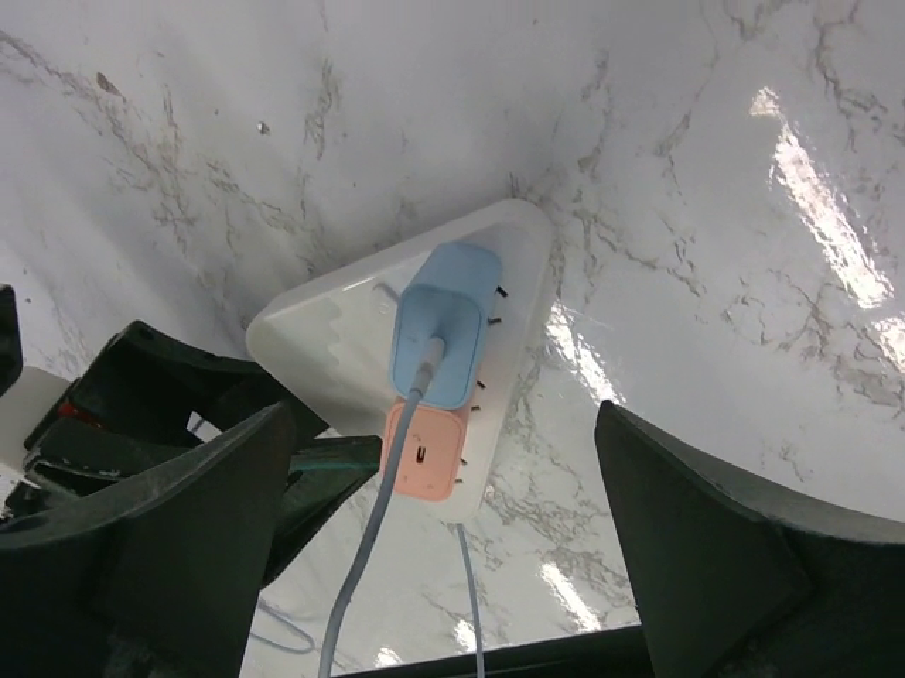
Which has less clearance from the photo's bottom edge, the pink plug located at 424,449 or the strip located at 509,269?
the pink plug
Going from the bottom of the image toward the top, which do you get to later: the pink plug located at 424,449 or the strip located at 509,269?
the strip
